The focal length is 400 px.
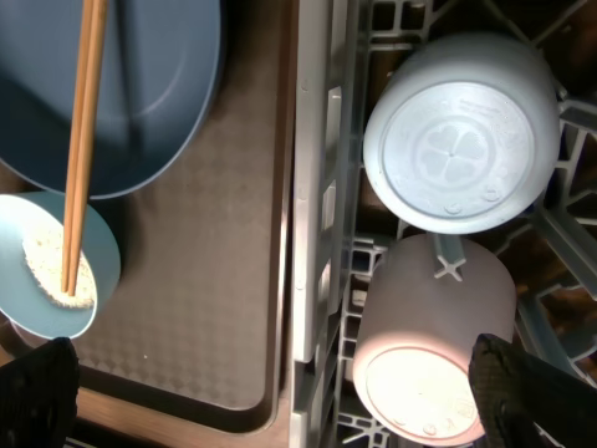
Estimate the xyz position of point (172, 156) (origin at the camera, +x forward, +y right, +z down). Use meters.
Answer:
(0.212, -0.068, -0.036)

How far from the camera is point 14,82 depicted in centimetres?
26.6

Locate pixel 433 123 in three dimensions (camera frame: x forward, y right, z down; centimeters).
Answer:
(15.0, 4.8, -3.6)

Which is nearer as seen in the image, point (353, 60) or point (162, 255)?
point (353, 60)

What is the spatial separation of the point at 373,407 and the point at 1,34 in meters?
0.32

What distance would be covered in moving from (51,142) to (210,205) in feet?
0.40

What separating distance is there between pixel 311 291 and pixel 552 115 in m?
0.11

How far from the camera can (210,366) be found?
33.2 centimetres

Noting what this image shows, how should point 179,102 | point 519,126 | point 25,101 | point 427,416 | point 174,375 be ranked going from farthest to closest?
point 174,375, point 25,101, point 179,102, point 427,416, point 519,126

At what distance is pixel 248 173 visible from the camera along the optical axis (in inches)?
10.25

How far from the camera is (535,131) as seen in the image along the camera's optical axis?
14.4 cm

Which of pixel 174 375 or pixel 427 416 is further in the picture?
pixel 174 375

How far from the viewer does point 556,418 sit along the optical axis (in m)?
0.07

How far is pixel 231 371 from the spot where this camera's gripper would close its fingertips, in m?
0.25

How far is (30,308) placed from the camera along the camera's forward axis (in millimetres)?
320

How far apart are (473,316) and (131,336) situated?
0.28 m

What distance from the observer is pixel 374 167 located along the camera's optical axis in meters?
0.16

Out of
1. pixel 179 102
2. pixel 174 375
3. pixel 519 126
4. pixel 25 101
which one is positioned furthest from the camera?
pixel 174 375

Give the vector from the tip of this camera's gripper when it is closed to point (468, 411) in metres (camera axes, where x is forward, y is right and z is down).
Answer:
(0.063, 0.072, 0.036)

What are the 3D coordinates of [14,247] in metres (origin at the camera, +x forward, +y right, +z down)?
(0.316, -0.237, 0.019)

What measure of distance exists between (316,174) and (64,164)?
0.21 meters

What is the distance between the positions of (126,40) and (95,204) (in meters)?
0.12

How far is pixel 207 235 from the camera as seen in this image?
0.28m

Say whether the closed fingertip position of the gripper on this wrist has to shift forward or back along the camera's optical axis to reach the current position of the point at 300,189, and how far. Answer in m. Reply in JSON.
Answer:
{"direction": "forward", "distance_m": 0.055}

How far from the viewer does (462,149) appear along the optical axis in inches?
5.91

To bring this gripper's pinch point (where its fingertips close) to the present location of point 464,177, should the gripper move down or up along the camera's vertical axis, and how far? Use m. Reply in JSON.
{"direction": "up", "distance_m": 0.052}

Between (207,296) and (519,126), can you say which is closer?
(519,126)
